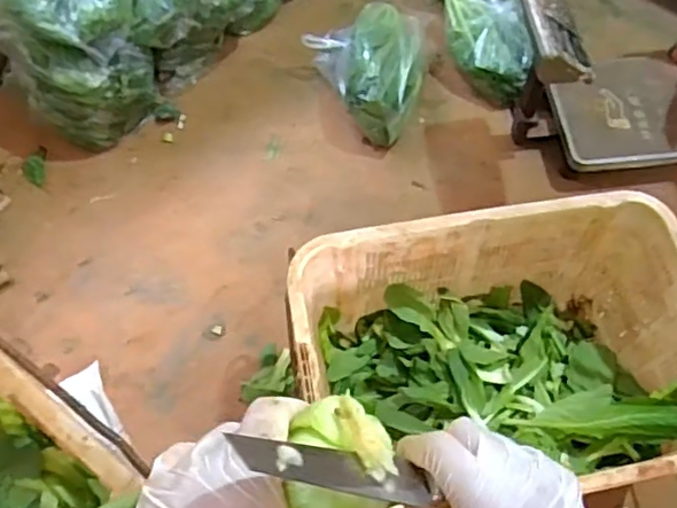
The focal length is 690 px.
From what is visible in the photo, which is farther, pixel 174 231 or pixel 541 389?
pixel 174 231

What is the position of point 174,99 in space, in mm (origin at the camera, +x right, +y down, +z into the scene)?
(-395, -375, 1730)

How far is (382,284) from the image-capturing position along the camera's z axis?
135.3cm

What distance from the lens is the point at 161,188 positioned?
65.29 inches

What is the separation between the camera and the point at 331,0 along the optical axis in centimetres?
190.6

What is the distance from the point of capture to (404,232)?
3.839ft

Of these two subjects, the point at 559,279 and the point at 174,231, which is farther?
the point at 174,231

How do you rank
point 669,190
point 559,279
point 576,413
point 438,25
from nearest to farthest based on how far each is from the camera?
point 576,413
point 559,279
point 669,190
point 438,25

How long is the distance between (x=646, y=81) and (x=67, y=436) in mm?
1518

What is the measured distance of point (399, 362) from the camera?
1.265 meters

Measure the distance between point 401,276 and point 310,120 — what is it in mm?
574

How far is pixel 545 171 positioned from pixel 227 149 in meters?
0.761

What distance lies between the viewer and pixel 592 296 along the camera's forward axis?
1.429 meters

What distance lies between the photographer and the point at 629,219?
124.8 cm

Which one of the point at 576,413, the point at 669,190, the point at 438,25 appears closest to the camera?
the point at 576,413

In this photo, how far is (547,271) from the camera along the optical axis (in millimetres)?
1351

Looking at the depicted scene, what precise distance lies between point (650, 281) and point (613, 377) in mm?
196

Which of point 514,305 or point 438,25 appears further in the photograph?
point 438,25

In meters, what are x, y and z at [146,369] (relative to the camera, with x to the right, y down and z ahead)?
(-0.402, 0.245, 1.462)

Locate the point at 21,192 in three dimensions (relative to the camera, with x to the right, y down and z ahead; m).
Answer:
(-0.724, -0.139, 1.640)

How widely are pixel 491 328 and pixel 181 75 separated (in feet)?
3.243

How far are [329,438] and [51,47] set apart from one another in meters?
1.413

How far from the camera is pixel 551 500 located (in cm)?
32.1
